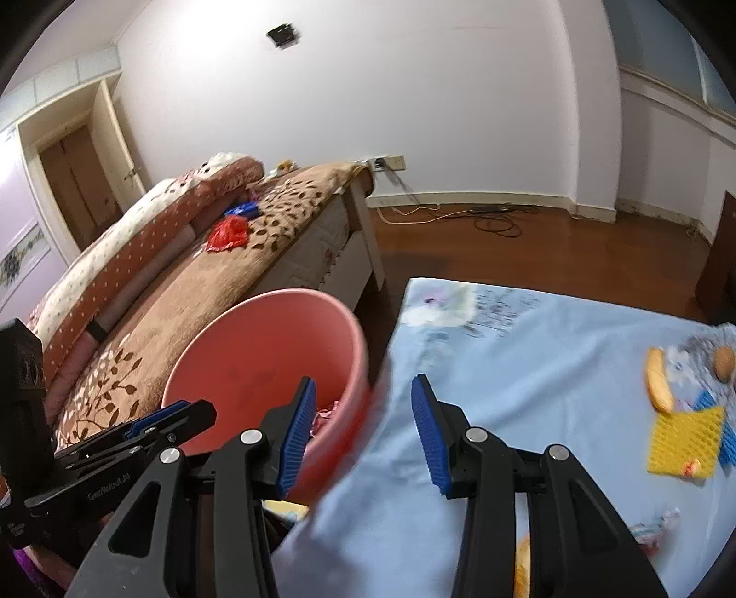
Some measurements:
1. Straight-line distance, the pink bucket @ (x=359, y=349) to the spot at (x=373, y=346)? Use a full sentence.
The actual distance between the pink bucket @ (x=359, y=349) and the spot at (x=373, y=346) is close to 0.740 m.
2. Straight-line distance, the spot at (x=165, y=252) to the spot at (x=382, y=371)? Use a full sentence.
The actual distance between the spot at (x=165, y=252) and the spot at (x=382, y=371) is close to 0.573 m.
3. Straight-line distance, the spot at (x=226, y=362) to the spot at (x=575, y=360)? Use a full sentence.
The actual distance between the spot at (x=226, y=362) and the spot at (x=575, y=360) is close to 0.393 m.
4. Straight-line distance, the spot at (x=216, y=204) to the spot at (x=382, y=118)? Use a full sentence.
The actual distance between the spot at (x=216, y=204) and the spot at (x=382, y=118) is close to 1.161 m.
